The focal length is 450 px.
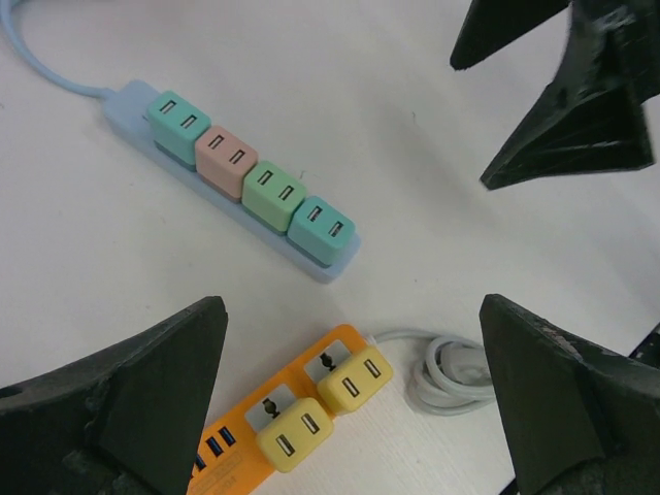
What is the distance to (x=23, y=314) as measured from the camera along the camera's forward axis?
1.044 feet

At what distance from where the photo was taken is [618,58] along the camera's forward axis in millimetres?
144

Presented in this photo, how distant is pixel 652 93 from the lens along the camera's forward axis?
157 mm

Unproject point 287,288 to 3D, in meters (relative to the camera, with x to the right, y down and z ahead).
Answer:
(-0.034, 0.033, 0.360)

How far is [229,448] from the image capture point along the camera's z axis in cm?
28.5

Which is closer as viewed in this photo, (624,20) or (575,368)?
(575,368)

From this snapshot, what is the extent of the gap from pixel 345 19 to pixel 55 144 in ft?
1.011

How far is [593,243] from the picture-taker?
436 millimetres

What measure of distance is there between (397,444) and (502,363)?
239mm

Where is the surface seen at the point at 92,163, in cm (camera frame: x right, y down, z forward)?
(-18.9, -6.7, 36.7)

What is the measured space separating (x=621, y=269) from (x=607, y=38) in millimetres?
371

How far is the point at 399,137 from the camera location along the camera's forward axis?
17.13 inches

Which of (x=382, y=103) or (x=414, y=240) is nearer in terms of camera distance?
(x=414, y=240)

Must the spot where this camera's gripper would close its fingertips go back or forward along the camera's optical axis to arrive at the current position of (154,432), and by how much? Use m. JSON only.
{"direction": "back", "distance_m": 0.049}

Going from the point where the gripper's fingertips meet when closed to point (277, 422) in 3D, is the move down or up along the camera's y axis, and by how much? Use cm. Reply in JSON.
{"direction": "down", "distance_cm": 8.1}

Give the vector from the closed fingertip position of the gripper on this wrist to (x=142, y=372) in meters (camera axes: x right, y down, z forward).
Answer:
(-0.047, 0.007, -0.054)

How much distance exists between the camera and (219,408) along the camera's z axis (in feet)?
1.049

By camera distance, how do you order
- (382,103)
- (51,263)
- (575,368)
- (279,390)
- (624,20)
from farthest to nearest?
1. (382,103)
2. (51,263)
3. (279,390)
4. (624,20)
5. (575,368)

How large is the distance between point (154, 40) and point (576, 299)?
46.5 centimetres

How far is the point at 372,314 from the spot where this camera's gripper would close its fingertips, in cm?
22.2

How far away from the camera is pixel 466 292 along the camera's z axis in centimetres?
38.9

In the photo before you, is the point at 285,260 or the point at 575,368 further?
the point at 285,260

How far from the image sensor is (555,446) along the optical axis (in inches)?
3.61

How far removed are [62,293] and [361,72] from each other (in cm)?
33.3

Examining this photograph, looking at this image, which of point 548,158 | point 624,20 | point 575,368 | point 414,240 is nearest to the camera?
point 575,368

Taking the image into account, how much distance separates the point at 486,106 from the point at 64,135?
0.402 meters

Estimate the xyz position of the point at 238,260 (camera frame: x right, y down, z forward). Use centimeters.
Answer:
(-7.2, 1.0, 36.1)
